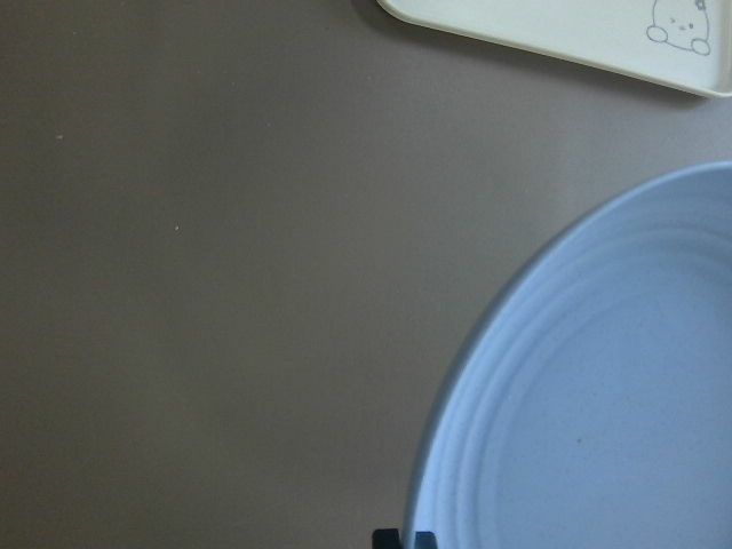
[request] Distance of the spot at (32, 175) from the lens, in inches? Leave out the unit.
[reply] 10.7
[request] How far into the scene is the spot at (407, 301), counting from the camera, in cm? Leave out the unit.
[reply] 32.8
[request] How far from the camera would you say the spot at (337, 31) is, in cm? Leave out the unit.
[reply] 32.2
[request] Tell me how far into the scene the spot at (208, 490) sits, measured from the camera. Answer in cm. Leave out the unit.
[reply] 29.0
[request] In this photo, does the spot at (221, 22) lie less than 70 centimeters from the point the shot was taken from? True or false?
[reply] True.
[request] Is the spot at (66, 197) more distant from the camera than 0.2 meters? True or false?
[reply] True.
